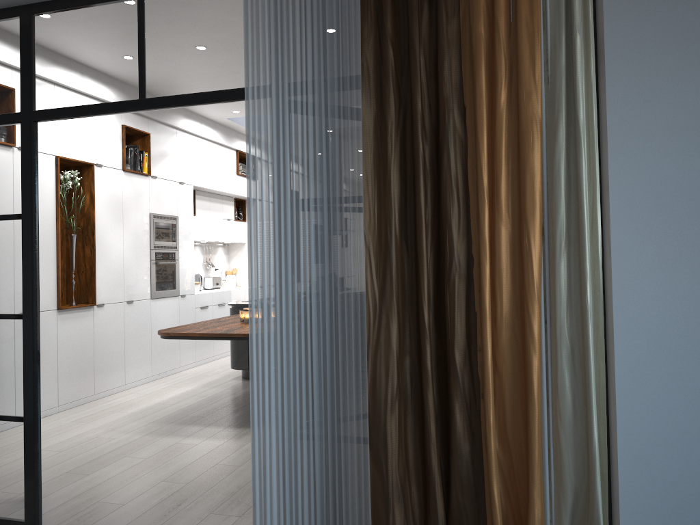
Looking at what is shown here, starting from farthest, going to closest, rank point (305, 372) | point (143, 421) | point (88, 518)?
point (143, 421), point (88, 518), point (305, 372)

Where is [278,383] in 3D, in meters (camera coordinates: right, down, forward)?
(-0.28, 0.54, 2.42)

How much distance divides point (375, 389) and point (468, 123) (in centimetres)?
102

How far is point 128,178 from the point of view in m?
6.71

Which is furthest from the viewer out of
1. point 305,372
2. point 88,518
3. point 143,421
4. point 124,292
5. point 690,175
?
point 124,292

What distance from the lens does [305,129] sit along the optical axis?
2408 millimetres

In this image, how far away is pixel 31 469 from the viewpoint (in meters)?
3.06

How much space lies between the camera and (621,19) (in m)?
2.14

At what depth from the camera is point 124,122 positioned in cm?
668

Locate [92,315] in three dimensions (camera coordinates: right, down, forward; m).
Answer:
(-2.59, 0.69, 6.10)

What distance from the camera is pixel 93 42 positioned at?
301 cm

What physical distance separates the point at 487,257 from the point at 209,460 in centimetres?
288

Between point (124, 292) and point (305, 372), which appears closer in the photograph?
point (305, 372)

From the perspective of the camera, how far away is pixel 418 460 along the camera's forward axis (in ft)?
7.11

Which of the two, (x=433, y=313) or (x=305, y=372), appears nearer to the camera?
(x=433, y=313)

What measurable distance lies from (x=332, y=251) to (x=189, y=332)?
2936 millimetres

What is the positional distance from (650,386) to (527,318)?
494mm

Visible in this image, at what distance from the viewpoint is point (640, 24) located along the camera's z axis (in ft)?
6.96

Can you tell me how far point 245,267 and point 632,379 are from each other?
8.33 meters

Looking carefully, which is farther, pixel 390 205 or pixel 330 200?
pixel 330 200

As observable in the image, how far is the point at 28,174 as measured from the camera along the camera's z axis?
3.09m

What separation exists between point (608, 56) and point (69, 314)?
5.28 m

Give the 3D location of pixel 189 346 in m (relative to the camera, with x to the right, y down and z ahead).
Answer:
(-2.08, 1.28, 7.82)
